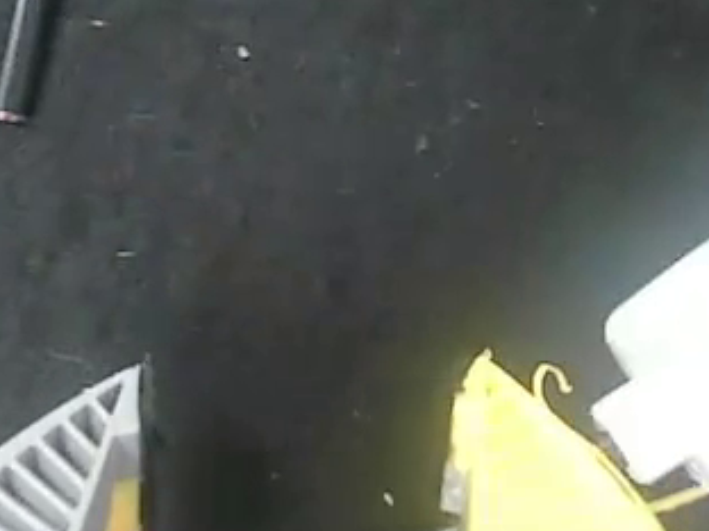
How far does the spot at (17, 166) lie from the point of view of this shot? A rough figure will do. 14 centimeters
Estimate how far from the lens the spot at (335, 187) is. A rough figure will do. 14 centimeters
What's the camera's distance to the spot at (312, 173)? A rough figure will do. 14 centimeters
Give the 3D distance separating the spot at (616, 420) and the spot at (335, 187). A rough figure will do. 5 centimeters
